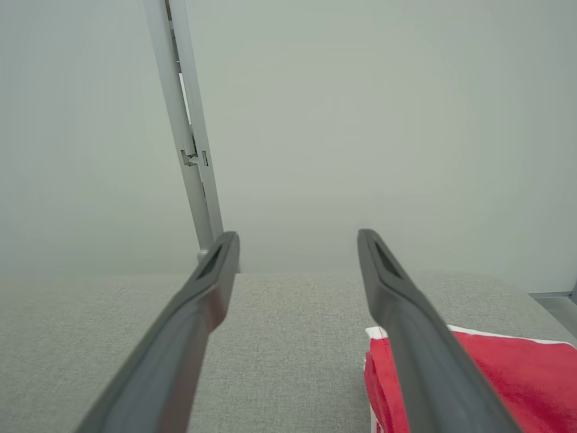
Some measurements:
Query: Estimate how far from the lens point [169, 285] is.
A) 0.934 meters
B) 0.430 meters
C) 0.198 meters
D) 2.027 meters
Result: B
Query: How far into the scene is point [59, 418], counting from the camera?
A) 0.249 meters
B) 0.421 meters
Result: A
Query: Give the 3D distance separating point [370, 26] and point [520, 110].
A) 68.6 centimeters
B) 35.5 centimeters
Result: B
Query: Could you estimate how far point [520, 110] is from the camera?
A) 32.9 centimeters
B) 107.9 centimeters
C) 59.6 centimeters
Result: C
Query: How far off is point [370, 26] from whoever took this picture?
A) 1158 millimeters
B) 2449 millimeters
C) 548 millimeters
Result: C
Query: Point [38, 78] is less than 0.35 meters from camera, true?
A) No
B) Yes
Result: A
